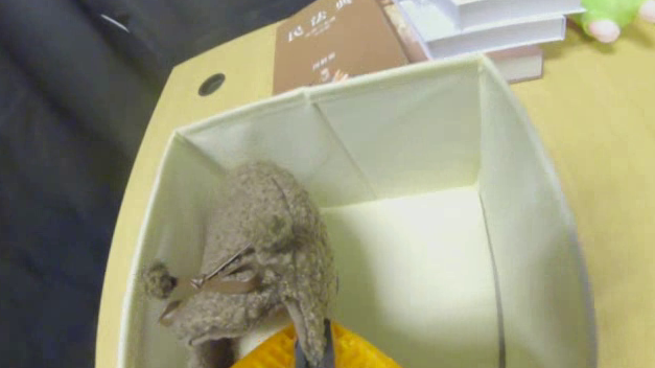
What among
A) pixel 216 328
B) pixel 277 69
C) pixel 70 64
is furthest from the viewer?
pixel 70 64

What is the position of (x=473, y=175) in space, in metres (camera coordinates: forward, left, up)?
(0.241, -0.109, 0.008)

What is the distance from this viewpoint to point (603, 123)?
0.261 meters

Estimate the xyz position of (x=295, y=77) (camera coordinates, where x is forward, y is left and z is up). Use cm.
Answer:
(40.0, 3.9, 14.9)

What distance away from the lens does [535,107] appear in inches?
11.85

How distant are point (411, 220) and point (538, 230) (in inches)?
5.58

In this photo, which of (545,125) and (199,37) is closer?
(545,125)

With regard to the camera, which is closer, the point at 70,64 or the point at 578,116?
the point at 578,116

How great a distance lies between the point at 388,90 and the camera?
0.563 ft

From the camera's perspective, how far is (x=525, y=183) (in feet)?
0.453

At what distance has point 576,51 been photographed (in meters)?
0.311

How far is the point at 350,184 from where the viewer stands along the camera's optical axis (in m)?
0.264

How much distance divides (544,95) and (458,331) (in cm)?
28.3

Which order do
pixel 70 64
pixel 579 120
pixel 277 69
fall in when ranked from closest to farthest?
1. pixel 579 120
2. pixel 277 69
3. pixel 70 64

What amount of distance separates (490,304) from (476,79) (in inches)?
6.98

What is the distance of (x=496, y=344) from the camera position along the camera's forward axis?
0.202 m

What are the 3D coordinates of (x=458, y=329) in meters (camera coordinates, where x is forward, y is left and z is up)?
(0.219, -0.097, -0.122)

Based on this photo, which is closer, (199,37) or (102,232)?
(102,232)

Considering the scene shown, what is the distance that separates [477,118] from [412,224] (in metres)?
0.117

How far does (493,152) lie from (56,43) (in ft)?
2.694

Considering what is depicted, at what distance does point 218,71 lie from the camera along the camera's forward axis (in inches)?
23.54

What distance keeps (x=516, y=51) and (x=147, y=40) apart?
82.5 cm

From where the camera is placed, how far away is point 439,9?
0.313 metres
